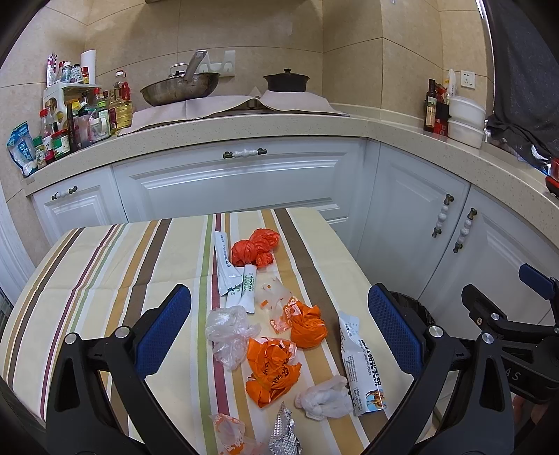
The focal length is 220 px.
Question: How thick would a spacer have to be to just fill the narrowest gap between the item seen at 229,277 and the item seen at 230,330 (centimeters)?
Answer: 5.3

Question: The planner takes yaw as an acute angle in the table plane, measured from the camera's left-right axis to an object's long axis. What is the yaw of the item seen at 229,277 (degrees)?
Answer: 76

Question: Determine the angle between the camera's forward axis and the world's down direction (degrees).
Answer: 57

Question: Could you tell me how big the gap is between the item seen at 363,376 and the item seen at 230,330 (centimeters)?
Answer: 9.6

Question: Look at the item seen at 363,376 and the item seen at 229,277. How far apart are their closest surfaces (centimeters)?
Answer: 14.4

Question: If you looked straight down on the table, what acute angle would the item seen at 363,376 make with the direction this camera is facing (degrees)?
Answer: 8

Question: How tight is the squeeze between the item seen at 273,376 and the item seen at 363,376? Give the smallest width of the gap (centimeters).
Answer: 5.2

